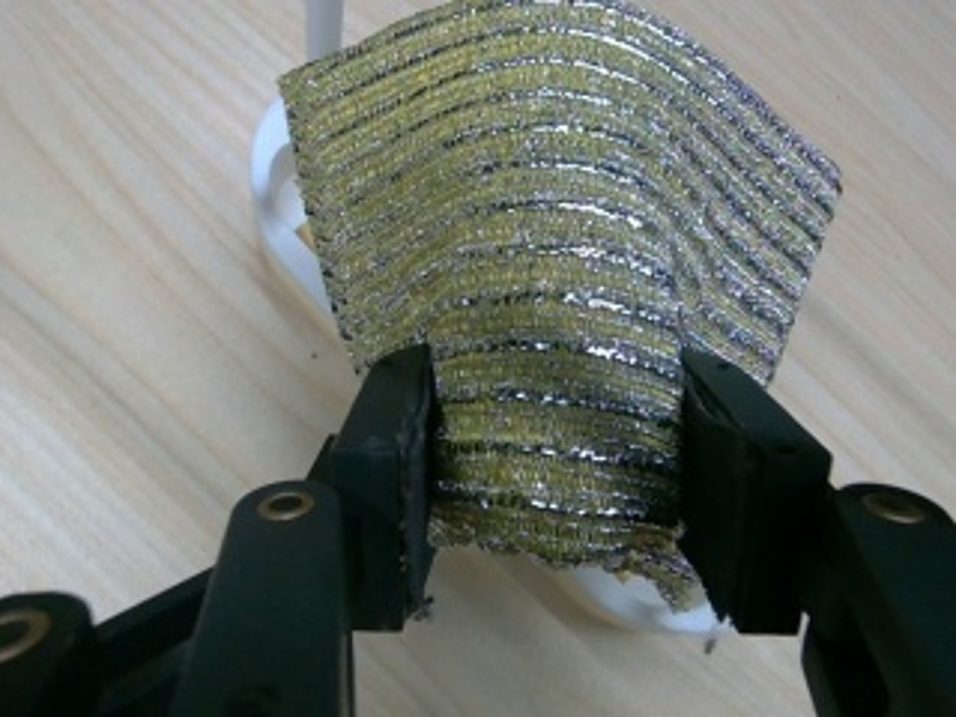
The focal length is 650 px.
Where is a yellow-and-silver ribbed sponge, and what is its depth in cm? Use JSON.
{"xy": [569, 201], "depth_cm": 9.1}
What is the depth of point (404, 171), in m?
0.098
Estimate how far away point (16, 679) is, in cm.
5.1
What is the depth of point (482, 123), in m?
0.094
